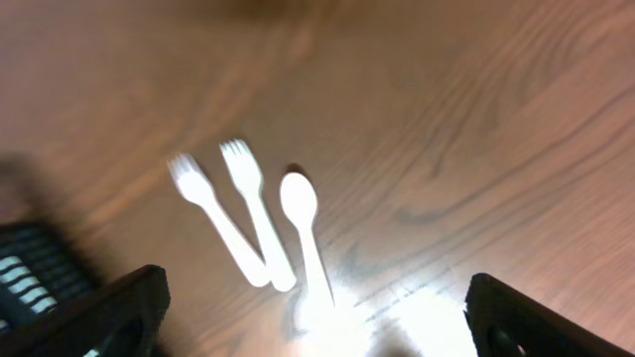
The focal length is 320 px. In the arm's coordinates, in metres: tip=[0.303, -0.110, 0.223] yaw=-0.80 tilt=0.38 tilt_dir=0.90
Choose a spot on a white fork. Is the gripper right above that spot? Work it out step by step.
White fork: pixel (192, 183)
Where the gripper would land: (328, 199)
Gap right in the picture ≈ -0.140 m
Gap up in the picture ≈ 0.014 m
Picture right, in the arm's axes = (cos(yaw), sin(yaw)) = (cos(-0.80), sin(-0.80)) = (0.697, -0.717)
Picture up, in the arm's axes = (-sin(yaw), cos(yaw)) = (0.717, 0.697)
Move = gap right × picture right + gap up × picture up = -0.140 × (0.697, -0.717) + 0.014 × (0.717, 0.697) = (-0.088, 0.110) m
New position = tip + move = (0.303, -0.110) + (-0.088, 0.110) = (0.215, 0.000) m
Distance to move = √((-0.088)² + 0.110²) = 0.141 m
Lined up (within 0.02 m)? 0.141 ≥ 0.02, so no
